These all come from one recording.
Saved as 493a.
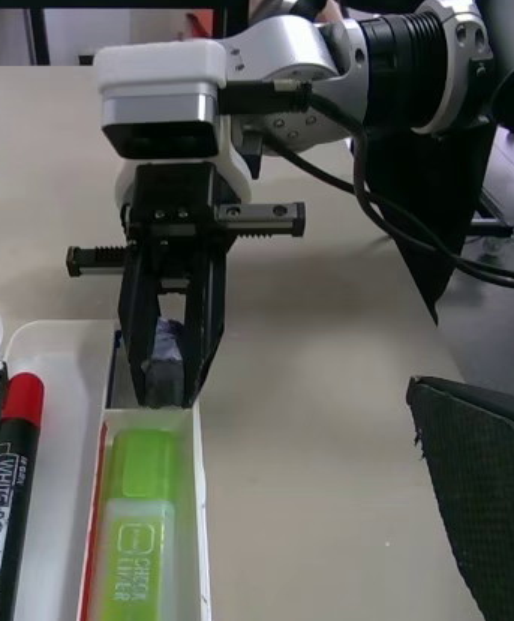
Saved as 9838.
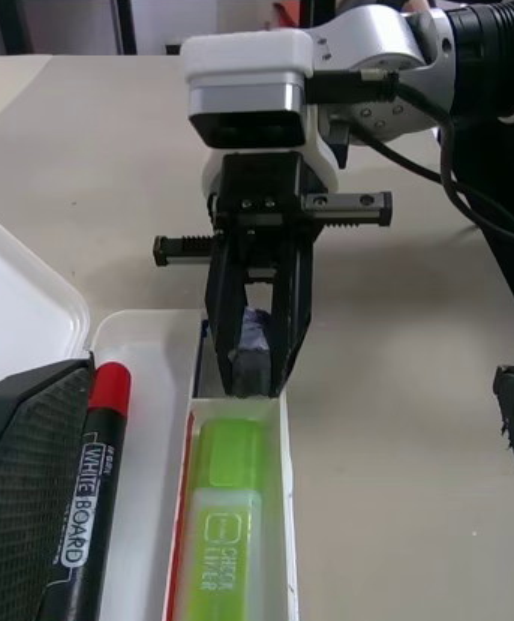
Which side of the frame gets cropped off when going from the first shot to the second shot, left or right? right
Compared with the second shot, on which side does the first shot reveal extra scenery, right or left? right
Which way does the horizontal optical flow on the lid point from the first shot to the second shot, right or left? right
